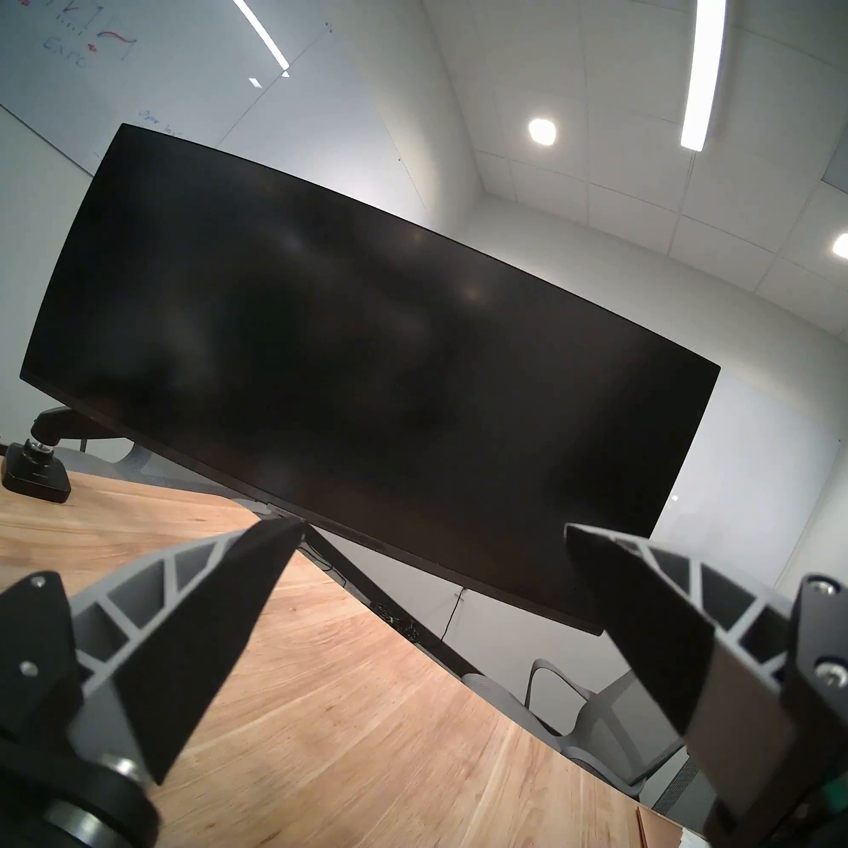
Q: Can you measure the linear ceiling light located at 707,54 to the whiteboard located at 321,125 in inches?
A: The distance is about 68.7in.
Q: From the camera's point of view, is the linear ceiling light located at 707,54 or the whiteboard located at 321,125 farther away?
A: The whiteboard, it's more distant.
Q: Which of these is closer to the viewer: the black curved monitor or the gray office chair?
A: The black curved monitor is nearer the lens.
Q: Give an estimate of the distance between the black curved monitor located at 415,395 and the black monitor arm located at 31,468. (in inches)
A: approx 21.8in
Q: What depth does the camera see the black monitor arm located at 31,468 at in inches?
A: 19.4in.
